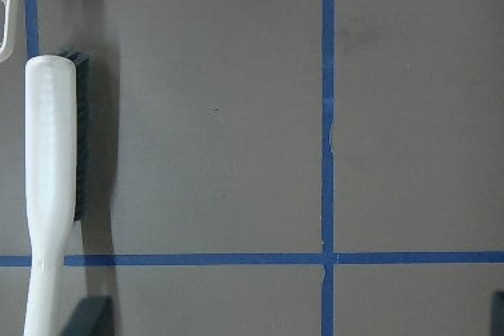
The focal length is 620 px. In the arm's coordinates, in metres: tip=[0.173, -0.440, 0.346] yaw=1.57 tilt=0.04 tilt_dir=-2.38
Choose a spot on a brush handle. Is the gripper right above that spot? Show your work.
Brush handle: pixel (51, 74)
Going straight down, the gripper lands at: (281, 127)
Gap right in the picture ≈ -0.172 m
Gap up in the picture ≈ 0.049 m
Picture right, in the arm's axes = (cos(yaw), sin(yaw)) = (cos(1.57), sin(1.57)) = (0.001, 1.000)
Picture up, in the arm's axes = (-sin(yaw), cos(yaw)) = (-1.000, 0.001)
Move = gap right × picture right + gap up × picture up = -0.172 × (0.001, 1.000) + 0.049 × (-1.000, 0.001) = (-0.049, -0.172) m
Target = tip + move = (0.173, -0.440) + (-0.049, -0.172) = (0.124, -0.612) m
Length of the move = √((-0.049)² + (-0.172)²) = 0.179 m
Lined up (within 0.02 m)? 0.179 ≥ 0.02, so no
